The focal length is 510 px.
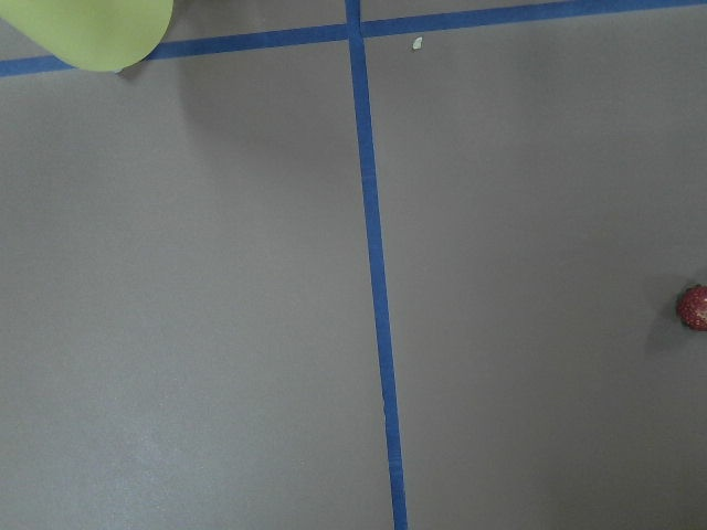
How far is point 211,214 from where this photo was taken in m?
0.349

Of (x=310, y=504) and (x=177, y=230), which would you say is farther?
(x=310, y=504)

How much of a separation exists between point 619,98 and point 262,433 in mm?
336

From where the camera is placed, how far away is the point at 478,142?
341mm

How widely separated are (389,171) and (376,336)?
11.4 cm

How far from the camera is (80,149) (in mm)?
342

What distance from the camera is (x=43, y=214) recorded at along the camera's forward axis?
349mm

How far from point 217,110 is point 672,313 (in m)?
0.340

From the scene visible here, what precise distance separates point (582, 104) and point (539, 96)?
2.9cm

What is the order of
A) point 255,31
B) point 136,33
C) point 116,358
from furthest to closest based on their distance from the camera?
point 116,358 > point 255,31 > point 136,33

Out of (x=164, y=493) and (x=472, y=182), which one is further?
(x=164, y=493)

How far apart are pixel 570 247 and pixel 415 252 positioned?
0.106 metres

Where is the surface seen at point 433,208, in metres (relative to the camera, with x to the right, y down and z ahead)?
(0.054, -0.041, 0.347)

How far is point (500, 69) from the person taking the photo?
333 mm

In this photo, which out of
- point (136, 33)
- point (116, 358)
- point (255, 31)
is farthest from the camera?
point (116, 358)

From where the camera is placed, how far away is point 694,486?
0.378m

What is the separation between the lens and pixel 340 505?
0.382m

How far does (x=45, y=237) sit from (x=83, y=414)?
130 mm

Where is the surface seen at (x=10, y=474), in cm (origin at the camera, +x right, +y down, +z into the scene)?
(-25.6, 15.4, 38.0)

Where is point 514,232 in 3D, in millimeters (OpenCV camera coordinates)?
(109, -24, 350)

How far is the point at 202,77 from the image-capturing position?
335 mm

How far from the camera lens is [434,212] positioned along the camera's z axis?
34.8 cm

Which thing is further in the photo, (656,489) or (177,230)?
(656,489)
